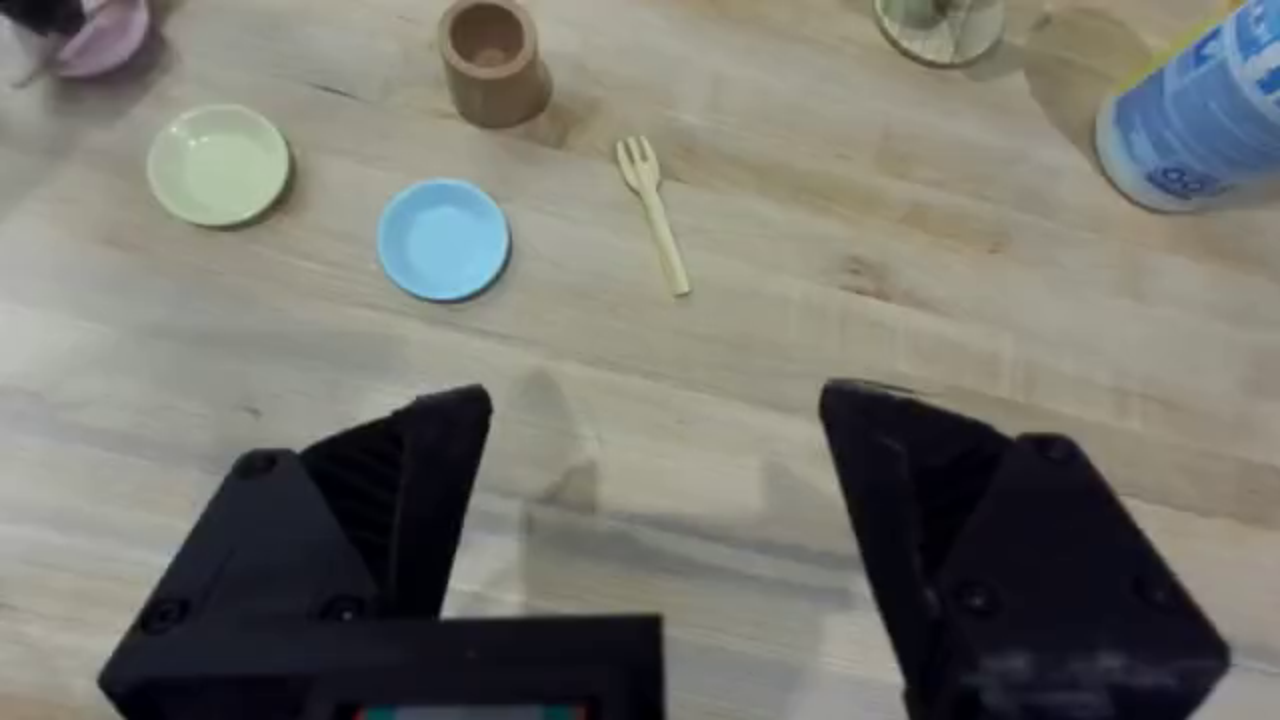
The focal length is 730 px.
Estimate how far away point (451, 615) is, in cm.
41.7
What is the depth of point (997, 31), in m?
0.545
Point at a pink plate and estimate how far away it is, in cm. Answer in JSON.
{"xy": [109, 41], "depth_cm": 45.4}
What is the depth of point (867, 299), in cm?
49.1
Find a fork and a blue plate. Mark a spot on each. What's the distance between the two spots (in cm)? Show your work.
Fork: at (637, 159), depth ≈ 48.5 cm
Blue plate: at (443, 227), depth ≈ 45.8 cm
Difference in the image plane ≈ 13.1 cm
Depth difference = 48.5 − 45.8 = 2.7 cm
Total distance = √(difference in the image plane² + depth difference²) = √(13.1² + 2.7²) = 13.4 cm
